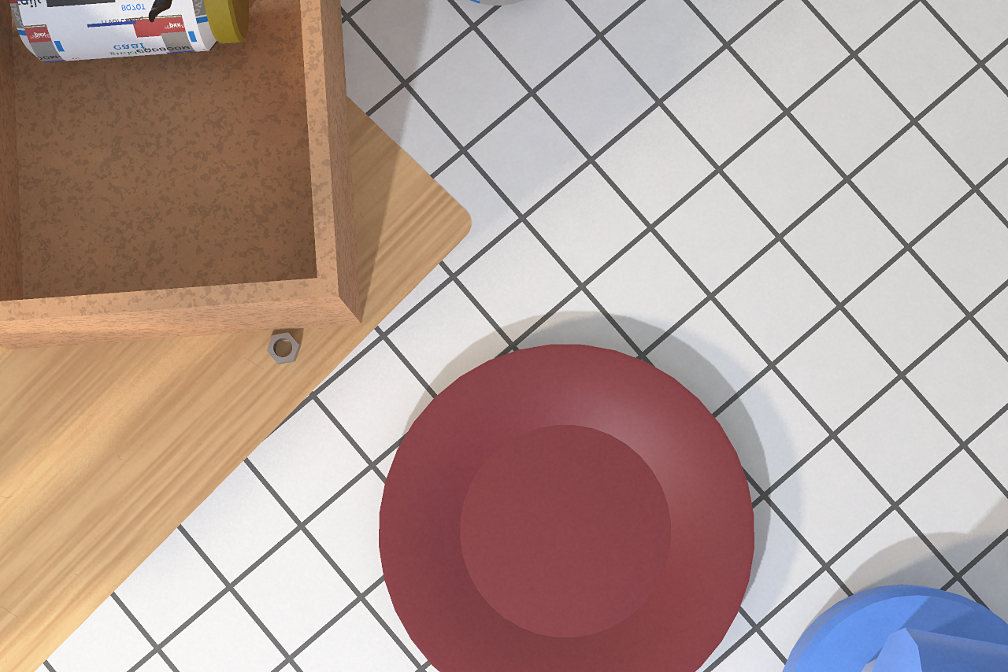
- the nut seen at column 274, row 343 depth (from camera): 86.5cm.
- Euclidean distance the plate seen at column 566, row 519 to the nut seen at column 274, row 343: 19.1cm.
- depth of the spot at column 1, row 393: 87.1cm.
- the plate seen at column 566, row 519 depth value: 86.0cm.
